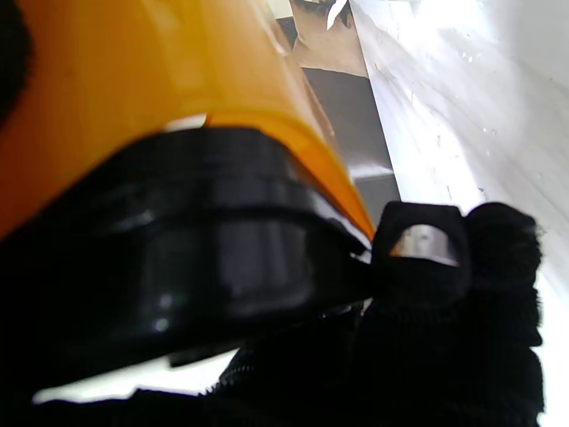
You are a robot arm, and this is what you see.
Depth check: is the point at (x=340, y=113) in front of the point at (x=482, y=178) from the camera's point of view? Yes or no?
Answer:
No
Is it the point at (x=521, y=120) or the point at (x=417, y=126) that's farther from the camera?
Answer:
The point at (x=417, y=126)
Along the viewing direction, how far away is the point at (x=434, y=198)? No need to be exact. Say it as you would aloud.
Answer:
Three hundred forty-four millimetres
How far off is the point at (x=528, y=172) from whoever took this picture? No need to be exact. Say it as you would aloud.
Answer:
One hundred seventy millimetres
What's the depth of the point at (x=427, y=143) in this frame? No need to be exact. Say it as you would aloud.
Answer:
Three hundred forty-two millimetres
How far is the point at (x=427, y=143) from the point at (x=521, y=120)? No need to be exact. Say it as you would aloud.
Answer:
One hundred seventy-seven millimetres
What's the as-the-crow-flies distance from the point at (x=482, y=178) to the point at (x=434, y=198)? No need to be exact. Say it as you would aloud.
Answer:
One hundred twenty-one millimetres
